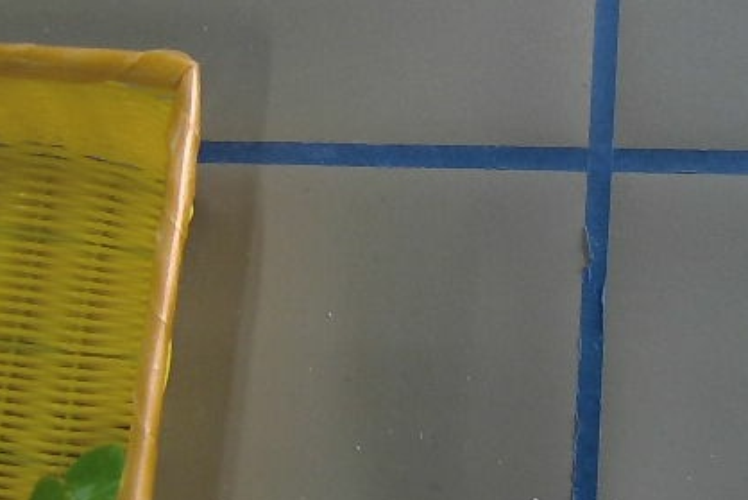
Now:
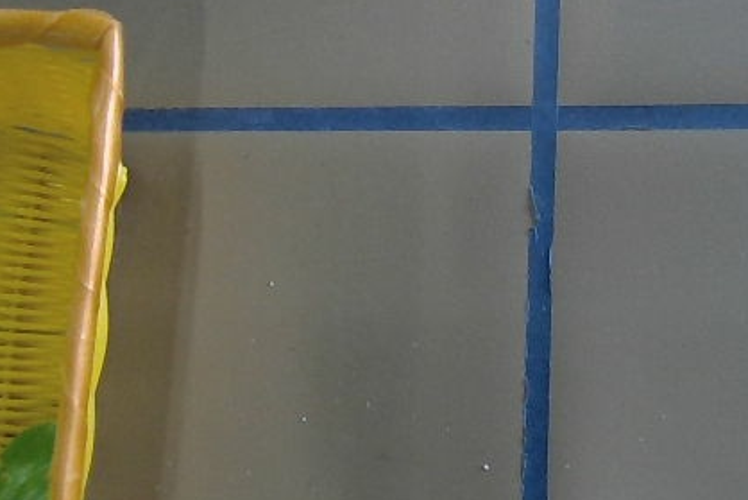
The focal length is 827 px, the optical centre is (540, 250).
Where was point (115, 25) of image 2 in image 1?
[194, 66]
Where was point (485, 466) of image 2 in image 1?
out of view
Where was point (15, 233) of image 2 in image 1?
[83, 259]
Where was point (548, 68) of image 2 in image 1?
[604, 112]
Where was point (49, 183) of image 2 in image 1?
[117, 211]
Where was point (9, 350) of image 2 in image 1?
[75, 372]
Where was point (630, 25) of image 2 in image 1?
[686, 72]
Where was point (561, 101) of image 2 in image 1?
[616, 144]
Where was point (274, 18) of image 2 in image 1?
[338, 56]
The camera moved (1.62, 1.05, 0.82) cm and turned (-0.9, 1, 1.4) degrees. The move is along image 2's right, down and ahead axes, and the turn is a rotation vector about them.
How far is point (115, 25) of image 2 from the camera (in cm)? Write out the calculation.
Same point in image 1: (194, 66)
Lens distortion: small
Without the rotation = (194, 66) rotated by (0.9, -1, -1.4) degrees = (171, 60)
Parallax in x = 171 - 115 = 56 px
Pixels from centre = 171 - 540 = -369 px
Depth = (focal length * move right - pixels from centre * move ahead) / parallax = (827 * 1.62 - (-369) * 0.82) / 56 = (1339.74 - (-302.58)) / 56 = 1642.32 / 56 = 29.3 cm
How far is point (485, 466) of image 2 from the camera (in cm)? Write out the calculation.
Same point in image 1: out of view, so can't triangulate
Depth ≈ 33.2 cm
